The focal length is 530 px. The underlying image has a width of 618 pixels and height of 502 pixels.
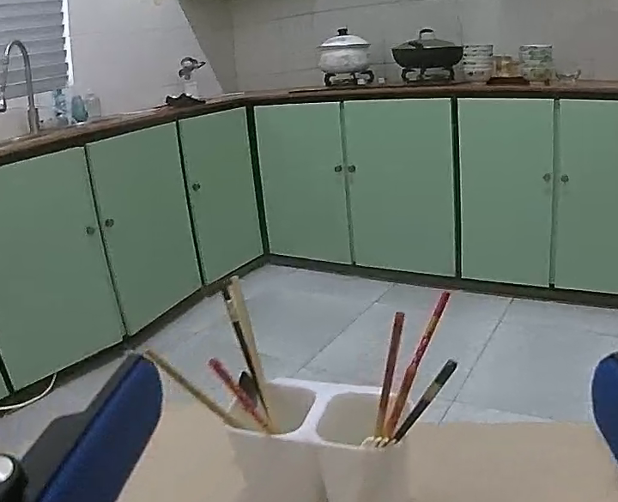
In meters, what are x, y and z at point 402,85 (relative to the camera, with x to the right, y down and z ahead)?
(0.350, -0.636, 1.932)

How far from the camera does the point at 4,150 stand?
1.369m

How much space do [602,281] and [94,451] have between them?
1.879 m

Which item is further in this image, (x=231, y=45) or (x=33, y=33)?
(x=231, y=45)

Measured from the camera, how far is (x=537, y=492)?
0.429m

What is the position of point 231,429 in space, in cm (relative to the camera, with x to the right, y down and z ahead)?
(-6.5, 14.4, 40.7)

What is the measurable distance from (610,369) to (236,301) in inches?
15.14

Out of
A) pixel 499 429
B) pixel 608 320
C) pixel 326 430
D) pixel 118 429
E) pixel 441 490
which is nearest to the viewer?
pixel 118 429

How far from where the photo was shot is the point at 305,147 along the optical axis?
2.162 metres

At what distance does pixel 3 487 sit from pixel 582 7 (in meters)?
2.304

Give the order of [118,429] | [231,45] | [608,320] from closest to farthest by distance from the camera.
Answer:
[118,429]
[608,320]
[231,45]

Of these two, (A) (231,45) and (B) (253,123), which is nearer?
(B) (253,123)

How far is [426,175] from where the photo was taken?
1.897 meters

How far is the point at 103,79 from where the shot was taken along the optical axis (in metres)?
2.177

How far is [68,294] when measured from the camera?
1.593 metres

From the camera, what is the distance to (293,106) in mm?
2124

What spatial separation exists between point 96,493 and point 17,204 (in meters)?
1.584

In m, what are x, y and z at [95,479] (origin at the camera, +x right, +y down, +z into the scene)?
(-0.043, 0.045, 0.091)

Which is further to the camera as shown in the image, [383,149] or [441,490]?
[383,149]

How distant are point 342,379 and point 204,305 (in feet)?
2.641

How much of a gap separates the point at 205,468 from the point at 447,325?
4.442 ft

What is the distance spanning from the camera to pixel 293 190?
227.6 centimetres

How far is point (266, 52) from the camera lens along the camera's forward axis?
107.41 inches
